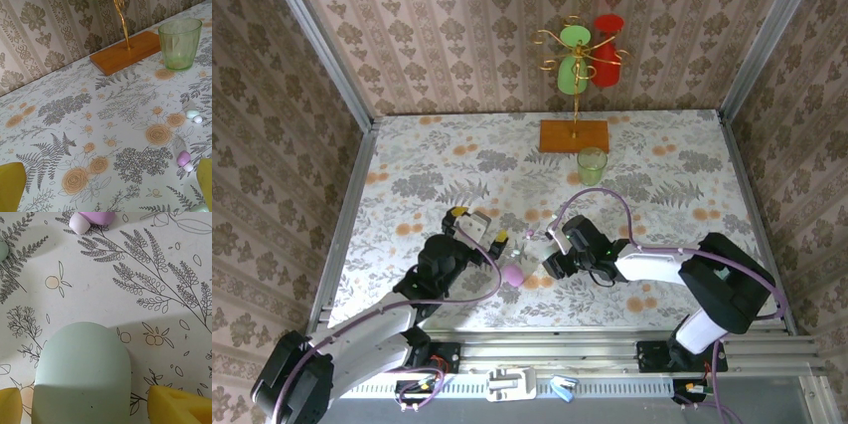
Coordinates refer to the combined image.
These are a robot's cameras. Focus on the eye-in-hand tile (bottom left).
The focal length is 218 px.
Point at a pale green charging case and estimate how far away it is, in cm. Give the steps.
Pixel: (83, 387)
Edges: (35, 384), (130, 387)
Span in pixels = sqrt((130 - 35)**2 + (387 - 384)**2) = 95 px
Actual span ~ 3.9 cm
Depth = focal length * actual span / span in pixels = 218 * 3.9 / 95 = 8.9 cm
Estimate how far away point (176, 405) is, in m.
0.072
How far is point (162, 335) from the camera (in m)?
0.112
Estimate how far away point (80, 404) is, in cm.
8.2
